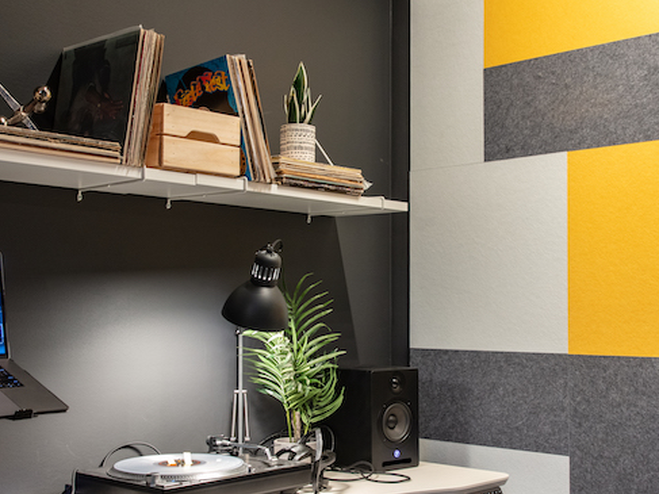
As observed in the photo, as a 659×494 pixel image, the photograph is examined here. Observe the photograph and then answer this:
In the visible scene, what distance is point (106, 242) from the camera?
211 centimetres

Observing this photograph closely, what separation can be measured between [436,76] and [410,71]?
11 centimetres

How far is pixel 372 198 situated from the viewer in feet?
8.20

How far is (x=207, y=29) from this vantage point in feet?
7.87

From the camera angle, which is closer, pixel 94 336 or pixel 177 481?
pixel 177 481

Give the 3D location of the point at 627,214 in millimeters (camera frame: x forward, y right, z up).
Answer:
(2334, 815, 88)

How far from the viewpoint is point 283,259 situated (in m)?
2.54

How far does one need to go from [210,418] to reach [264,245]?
52cm

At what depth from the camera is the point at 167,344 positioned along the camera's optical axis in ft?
7.29

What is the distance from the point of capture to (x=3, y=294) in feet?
5.66

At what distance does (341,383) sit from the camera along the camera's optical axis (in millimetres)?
2404

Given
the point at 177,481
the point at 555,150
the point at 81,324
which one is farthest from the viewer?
the point at 555,150

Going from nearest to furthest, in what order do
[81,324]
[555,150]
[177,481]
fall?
[177,481] < [81,324] < [555,150]

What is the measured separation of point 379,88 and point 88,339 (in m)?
1.35

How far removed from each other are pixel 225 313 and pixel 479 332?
0.95m

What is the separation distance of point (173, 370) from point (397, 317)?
90 centimetres

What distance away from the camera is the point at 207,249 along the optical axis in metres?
2.33

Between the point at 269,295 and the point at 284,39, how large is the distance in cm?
96

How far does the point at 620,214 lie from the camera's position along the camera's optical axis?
2346 millimetres

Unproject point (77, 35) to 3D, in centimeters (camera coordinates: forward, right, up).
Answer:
(212, -60, 51)

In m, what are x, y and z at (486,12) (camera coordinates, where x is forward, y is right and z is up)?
(2.71, 0.49, 0.73)

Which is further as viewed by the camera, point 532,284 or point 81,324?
point 532,284

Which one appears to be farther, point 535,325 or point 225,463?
point 535,325
